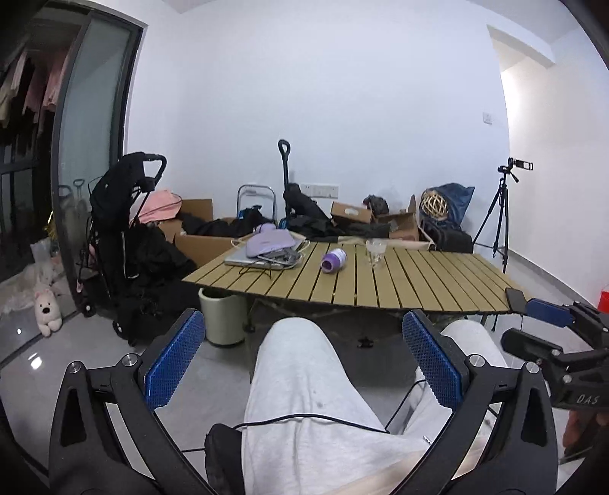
The slatted wooden table at x=419, y=281 has a depth from the camera of 701mm.
The estimated distance from the purple-and-white bottle at x=334, y=260 to the stroller at x=122, y=235 is 1068mm.
Relative to the camera, the stroller at x=122, y=235 sits at a depth of 956mm.
Straight-line distance, the surface at x=341, y=437 to the slatted wooden table at x=419, y=281: 630mm.
